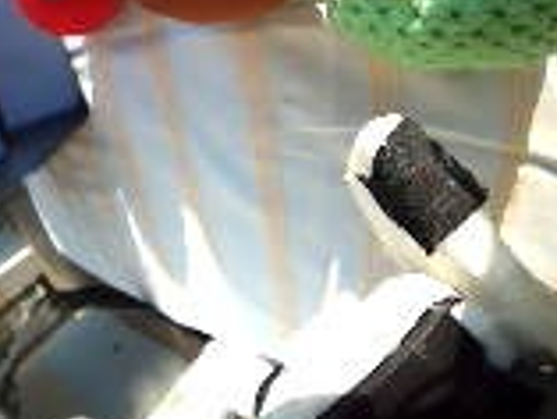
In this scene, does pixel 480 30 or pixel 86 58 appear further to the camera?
pixel 86 58

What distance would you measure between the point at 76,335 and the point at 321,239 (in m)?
4.744

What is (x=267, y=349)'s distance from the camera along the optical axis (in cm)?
27.9

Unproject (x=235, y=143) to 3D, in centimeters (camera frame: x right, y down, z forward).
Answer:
(-2.5, -3.8, 15.3)

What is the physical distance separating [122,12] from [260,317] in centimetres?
27.0

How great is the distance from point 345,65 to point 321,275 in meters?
0.132

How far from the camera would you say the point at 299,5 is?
0.322 feet

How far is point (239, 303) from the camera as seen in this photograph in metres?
0.246

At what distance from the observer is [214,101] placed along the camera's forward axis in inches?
5.59

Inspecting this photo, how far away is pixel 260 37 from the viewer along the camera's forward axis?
113 mm

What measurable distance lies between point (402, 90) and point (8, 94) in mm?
242

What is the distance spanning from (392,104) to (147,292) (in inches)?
13.84

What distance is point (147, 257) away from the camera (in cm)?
27.7

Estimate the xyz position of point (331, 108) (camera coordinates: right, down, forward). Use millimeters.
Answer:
(26, -47, 121)

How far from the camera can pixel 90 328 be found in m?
3.367

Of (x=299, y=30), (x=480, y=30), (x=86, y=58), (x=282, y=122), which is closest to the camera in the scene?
(x=480, y=30)

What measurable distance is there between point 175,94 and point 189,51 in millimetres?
30

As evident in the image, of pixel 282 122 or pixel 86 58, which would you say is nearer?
pixel 282 122

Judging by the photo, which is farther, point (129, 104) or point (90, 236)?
point (90, 236)

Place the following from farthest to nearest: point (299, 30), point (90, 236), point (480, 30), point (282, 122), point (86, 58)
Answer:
point (90, 236)
point (86, 58)
point (282, 122)
point (299, 30)
point (480, 30)

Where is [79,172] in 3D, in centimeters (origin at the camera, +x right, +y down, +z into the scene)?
(-22.1, -3.3, 25.1)

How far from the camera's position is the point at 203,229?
207 millimetres

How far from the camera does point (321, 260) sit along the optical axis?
178 mm
